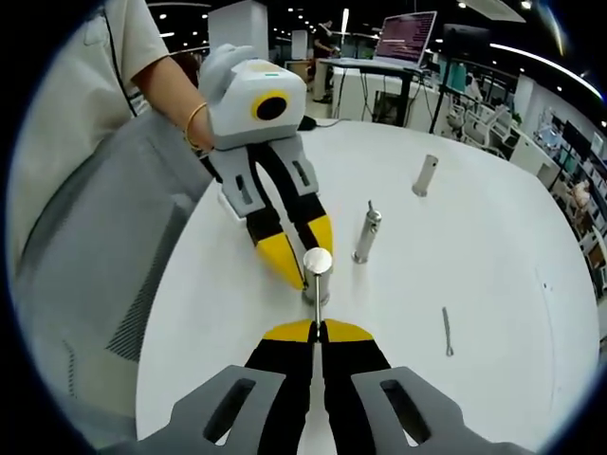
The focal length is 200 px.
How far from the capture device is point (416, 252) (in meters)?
0.21

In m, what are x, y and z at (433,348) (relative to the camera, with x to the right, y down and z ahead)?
(0.115, 0.111, 0.142)

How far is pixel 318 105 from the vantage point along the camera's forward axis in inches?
114.79

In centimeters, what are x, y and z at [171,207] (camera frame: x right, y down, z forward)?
(-21.8, -3.8, 25.1)

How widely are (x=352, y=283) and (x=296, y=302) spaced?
0.188ft

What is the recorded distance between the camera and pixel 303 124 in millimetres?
411

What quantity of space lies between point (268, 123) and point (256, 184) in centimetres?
4.9

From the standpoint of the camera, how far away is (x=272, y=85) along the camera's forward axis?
0.10 m

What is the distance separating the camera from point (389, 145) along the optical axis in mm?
386

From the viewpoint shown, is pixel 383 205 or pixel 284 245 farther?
pixel 383 205

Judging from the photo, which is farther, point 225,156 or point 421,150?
point 421,150

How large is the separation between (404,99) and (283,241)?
2.716ft

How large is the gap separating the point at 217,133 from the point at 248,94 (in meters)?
0.04

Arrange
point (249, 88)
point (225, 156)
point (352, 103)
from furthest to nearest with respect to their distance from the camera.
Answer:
point (352, 103)
point (225, 156)
point (249, 88)

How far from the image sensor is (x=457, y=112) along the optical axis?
167.0 cm

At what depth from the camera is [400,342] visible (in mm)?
150

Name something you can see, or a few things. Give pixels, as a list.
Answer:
- held cotter pin (319, 305)

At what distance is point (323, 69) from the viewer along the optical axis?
261.7 centimetres
